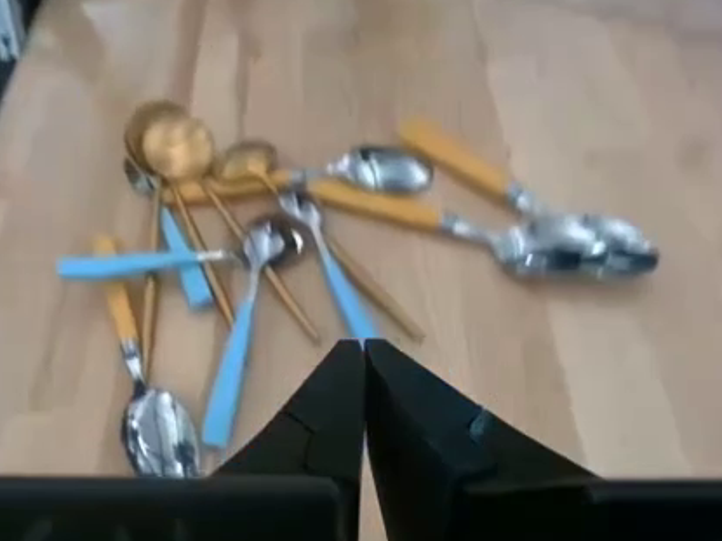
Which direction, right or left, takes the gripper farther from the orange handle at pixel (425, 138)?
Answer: left
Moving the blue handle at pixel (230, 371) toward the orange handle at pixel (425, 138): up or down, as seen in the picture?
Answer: up
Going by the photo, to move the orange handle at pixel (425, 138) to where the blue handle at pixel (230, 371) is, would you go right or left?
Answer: left
